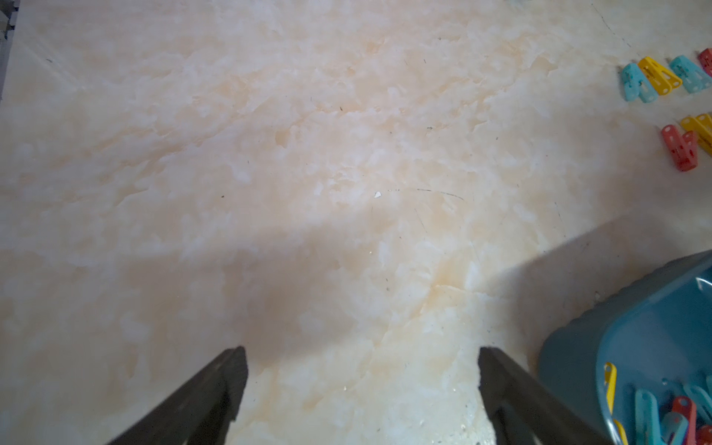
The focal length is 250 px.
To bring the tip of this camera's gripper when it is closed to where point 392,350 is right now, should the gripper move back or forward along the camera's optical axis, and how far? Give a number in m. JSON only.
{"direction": "forward", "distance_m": 0.099}

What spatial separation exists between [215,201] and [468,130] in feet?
0.87

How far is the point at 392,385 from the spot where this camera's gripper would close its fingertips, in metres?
0.12

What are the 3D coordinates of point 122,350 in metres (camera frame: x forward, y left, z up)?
(0.174, 0.166, -0.086)

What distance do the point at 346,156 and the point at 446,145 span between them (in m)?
0.11

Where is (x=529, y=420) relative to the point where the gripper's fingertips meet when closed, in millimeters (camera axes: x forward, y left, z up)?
(-26, -47, -2)

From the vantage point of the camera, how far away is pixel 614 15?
0.39 m

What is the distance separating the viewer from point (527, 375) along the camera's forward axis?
77mm

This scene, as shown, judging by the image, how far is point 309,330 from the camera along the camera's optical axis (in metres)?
0.19

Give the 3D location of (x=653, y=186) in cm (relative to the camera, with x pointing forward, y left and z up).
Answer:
(28.0, -33.0, 3.4)

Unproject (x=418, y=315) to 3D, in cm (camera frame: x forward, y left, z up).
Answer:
(20.5, -4.8, -7.4)

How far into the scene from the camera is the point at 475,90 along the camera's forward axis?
29.8 centimetres

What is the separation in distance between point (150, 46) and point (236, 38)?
87 mm

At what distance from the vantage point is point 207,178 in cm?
22.4

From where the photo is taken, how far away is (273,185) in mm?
229

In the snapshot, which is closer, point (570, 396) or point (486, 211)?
point (570, 396)

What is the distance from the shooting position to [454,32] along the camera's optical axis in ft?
1.08

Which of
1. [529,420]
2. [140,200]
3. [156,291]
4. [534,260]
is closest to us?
[529,420]

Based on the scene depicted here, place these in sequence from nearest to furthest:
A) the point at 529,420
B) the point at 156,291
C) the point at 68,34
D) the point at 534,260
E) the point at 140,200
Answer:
the point at 529,420, the point at 156,291, the point at 140,200, the point at 534,260, the point at 68,34

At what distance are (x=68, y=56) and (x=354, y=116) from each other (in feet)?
0.96

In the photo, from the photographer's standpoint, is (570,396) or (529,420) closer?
(529,420)

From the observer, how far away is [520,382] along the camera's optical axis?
2.91 inches

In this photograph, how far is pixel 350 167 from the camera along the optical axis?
9.61 inches

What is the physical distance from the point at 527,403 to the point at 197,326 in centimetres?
20.4

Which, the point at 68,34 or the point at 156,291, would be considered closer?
the point at 156,291

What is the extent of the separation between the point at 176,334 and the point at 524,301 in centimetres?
28.1

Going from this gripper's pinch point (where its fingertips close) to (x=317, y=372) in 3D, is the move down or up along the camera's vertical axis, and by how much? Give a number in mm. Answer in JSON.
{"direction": "down", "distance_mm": 55}
